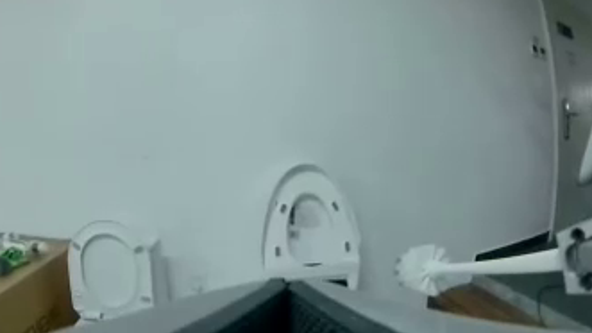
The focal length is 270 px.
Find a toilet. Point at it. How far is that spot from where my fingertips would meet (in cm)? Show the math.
Where the fingertips would meet: pixel (308, 271), depth ~ 11.0 cm
Toilet: pixel (310, 221), depth ~ 117.5 cm
Forward = object depth - fingertip depth = 117.5 - 11.0 = 106.5 cm
Right of the fingertips ~ 8.3 cm
Down from the fingertips ~ 27.7 cm
Distance = sqrt(forward**2 + right**2 + down**2) = sqrt(106.5**2 + 8.3**2 + 27.7**2) = 110.4 cm
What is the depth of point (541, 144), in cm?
160.3
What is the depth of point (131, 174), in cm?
113.4
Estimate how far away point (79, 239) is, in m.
0.883
